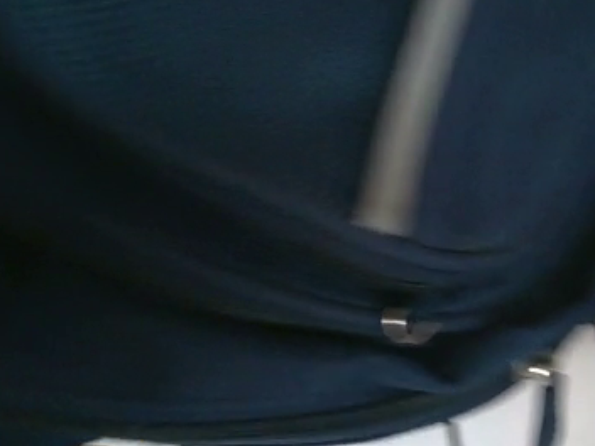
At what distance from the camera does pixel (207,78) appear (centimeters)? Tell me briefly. Along the camera's viewing axis, pixel (207,78) is 12.9 centimeters out.
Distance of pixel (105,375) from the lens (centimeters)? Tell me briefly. In camera coordinates, pixel (105,375) has a depth of 14.3 centimeters.
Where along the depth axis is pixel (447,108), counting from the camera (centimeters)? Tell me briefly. Along the camera's viewing axis, pixel (447,108) is 15.8 centimeters out.
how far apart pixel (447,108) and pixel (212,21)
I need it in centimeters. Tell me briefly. The Euclidean distance from pixel (447,108) to pixel (212,21) measures 6.0 centimeters.
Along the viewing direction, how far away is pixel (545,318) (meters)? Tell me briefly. The z-distance from the camera to pixel (545,318) is 0.178 meters.
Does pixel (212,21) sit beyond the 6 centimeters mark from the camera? Yes.
